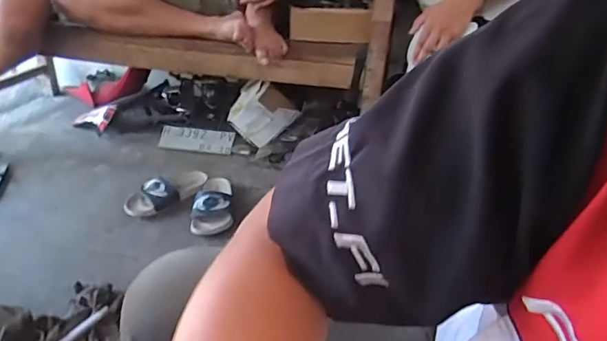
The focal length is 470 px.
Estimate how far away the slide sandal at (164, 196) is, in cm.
139.7
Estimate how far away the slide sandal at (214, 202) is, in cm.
135.0
